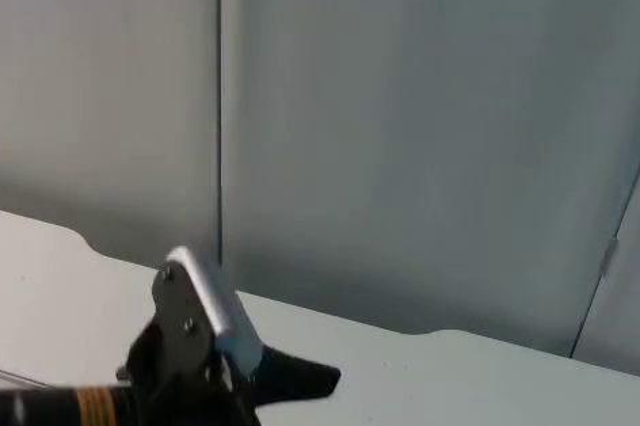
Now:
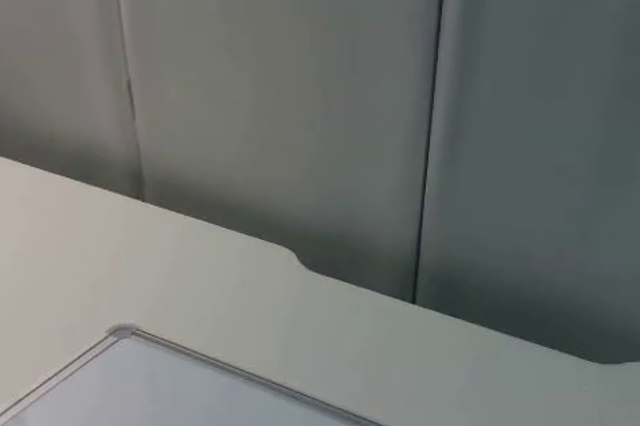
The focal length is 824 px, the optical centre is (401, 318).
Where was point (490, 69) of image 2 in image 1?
[274, 39]
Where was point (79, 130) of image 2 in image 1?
out of view
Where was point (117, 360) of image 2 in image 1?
out of view
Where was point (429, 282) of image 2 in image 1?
[234, 260]
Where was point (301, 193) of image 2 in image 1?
[84, 170]
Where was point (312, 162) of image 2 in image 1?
[92, 136]
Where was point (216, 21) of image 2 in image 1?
out of view
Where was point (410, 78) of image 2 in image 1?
[190, 46]
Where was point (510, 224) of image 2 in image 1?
[311, 198]
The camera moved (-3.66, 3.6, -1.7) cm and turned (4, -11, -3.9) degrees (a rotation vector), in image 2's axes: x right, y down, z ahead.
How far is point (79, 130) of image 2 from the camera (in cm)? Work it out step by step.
Match in image 1: out of view, so can't triangulate
Depth ≈ 109.6 cm
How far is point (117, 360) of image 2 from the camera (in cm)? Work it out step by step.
Match in image 1: out of view, so can't triangulate
Depth ≈ 77.1 cm
